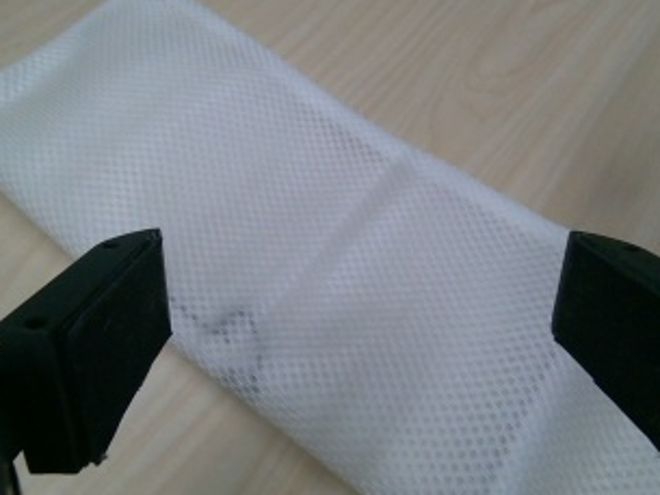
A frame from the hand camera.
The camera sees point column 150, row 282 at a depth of 0.089 meters.
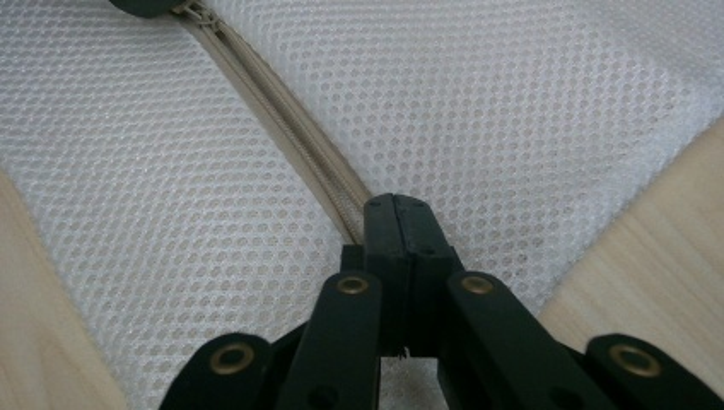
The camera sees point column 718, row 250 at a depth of 0.111 meters.
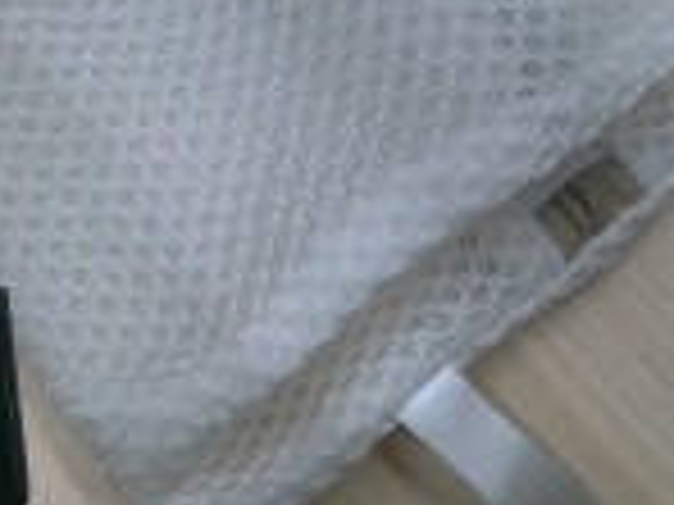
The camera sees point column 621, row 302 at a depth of 0.146 meters.
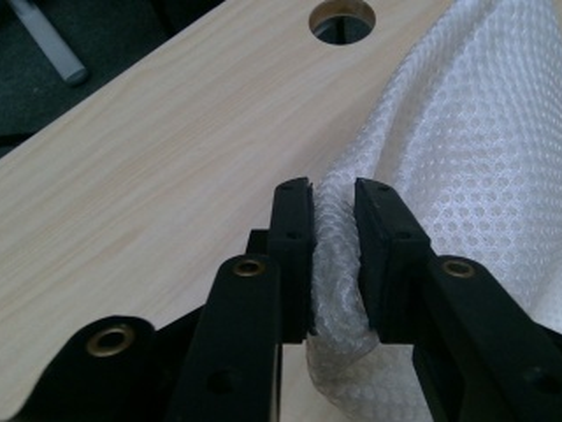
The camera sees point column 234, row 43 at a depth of 0.290 meters.
